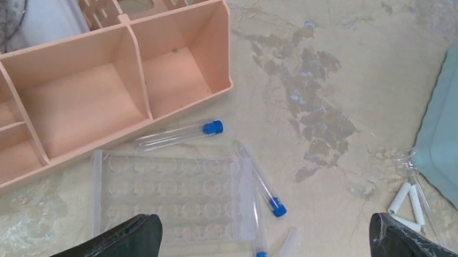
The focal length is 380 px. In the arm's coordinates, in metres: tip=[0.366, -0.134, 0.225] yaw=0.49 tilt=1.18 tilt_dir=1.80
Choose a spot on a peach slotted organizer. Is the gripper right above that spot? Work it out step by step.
Peach slotted organizer: at (164, 40)
Spot straight below the gripper: (143, 244)
Error right in the picture ≈ -0.008 m (measured parallel to the ground, though from here the point appears right of the landing spot)
Error up in the picture ≈ 0.168 m
Picture right, in the arm's axes = (cos(yaw), sin(yaw)) = (cos(0.49), sin(0.49)) = (0.882, 0.471)
Picture up, in the arm's axes = (-sin(yaw), cos(yaw)) = (-0.471, 0.882)
Move = error right * picture right + error up * picture up = -0.008 * (0.882, 0.471) + 0.168 * (-0.471, 0.882) = (-0.086, 0.144) m
Goal = tip + move = (0.366, -0.134) + (-0.086, 0.144) = (0.280, 0.010) m
Distance to move = sqrt((-0.086)^2 + 0.144^2) = 0.168 m
Lined up (within 0.02 m)? 0.168 >= 0.02, so no
